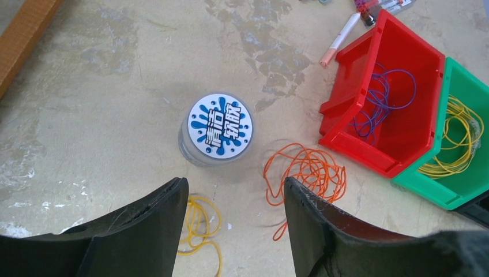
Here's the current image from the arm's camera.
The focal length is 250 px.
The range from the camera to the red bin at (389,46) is 0.340 metres.
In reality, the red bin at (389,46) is 0.138 metres wide.
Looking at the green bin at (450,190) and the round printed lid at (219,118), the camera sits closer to the round printed lid.
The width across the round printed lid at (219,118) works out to 0.058 metres.
